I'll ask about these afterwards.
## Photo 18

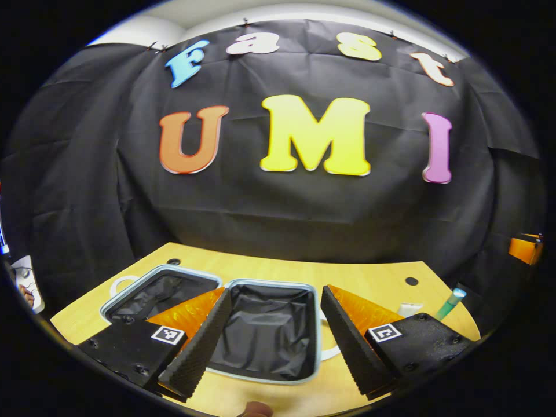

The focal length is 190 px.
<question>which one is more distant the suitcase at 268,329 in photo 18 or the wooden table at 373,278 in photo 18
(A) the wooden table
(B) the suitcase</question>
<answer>A</answer>
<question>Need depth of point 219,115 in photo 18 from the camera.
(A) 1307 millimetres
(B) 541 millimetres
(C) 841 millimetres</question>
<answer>B</answer>
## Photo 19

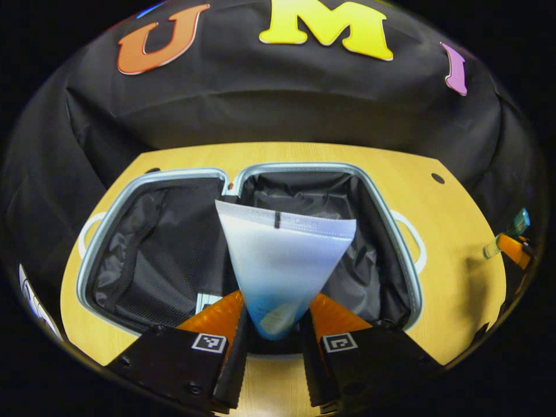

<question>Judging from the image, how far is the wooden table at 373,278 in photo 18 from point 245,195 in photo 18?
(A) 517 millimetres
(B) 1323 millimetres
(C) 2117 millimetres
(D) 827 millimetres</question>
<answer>A</answer>
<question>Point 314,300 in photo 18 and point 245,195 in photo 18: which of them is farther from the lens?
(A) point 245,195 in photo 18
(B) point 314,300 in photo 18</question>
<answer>A</answer>
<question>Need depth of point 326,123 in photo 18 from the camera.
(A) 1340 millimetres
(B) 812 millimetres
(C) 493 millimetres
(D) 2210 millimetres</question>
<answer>C</answer>
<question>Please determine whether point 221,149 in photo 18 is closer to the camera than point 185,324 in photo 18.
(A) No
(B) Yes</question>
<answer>A</answer>
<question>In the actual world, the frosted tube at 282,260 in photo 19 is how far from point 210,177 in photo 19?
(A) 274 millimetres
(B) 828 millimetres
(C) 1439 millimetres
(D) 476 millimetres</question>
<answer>A</answer>
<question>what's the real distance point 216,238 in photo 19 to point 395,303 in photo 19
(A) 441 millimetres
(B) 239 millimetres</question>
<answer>B</answer>
